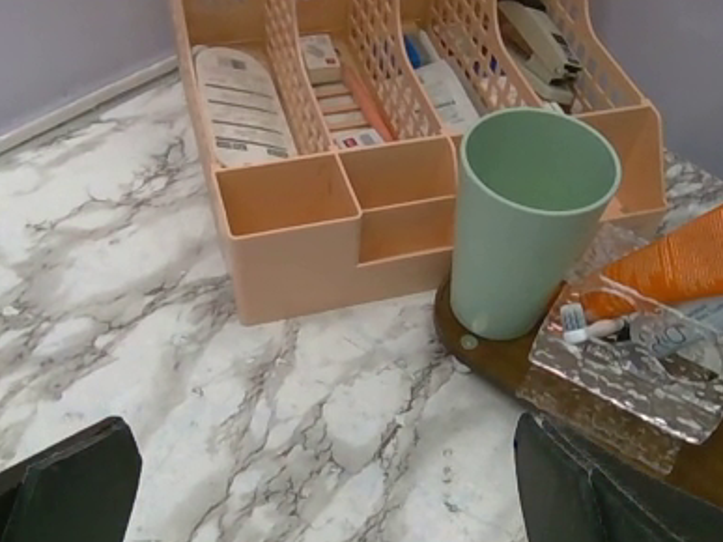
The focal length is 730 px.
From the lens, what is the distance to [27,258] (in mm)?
539

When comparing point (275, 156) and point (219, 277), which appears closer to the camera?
point (219, 277)

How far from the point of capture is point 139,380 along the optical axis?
473mm

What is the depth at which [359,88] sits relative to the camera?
673 millimetres

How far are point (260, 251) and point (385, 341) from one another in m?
0.111

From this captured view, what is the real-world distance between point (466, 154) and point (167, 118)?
0.345m

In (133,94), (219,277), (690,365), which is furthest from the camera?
(133,94)

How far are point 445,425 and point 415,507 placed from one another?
61 millimetres

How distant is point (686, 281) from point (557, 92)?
0.977ft

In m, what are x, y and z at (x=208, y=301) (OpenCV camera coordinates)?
(-0.109, 0.022, 0.520)

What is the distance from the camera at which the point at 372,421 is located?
46.3cm

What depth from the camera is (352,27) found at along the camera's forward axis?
701mm

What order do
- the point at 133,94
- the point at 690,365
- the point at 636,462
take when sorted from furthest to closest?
the point at 133,94 → the point at 636,462 → the point at 690,365

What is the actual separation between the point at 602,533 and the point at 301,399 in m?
0.384

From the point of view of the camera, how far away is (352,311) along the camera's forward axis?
521mm

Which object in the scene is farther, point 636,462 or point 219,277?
point 219,277

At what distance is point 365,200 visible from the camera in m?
0.533

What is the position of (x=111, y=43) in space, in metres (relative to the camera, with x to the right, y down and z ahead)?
(-0.225, -0.202, 0.675)

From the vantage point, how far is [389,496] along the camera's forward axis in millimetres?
429

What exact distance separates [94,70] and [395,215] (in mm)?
343

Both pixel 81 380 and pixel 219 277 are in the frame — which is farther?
pixel 219 277

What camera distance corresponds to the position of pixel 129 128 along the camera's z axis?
0.643m

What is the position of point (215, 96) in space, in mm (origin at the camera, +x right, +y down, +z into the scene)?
(-121, -144, 624)
